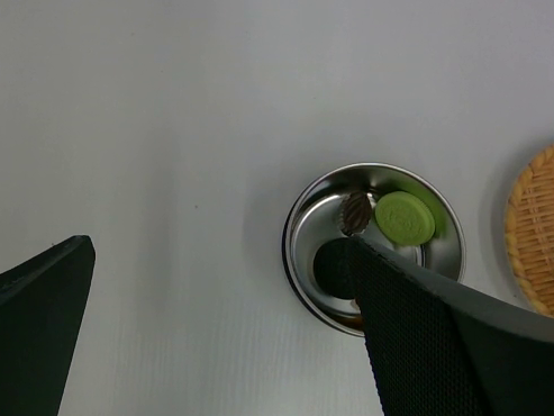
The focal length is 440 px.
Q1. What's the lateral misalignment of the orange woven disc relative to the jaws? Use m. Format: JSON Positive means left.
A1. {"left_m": -0.244}

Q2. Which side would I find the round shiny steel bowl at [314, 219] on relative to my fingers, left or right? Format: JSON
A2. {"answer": "right"}

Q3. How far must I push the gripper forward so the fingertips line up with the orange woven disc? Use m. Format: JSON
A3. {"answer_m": 0.117}

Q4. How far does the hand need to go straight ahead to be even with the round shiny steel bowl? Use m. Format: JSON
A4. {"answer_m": 0.128}

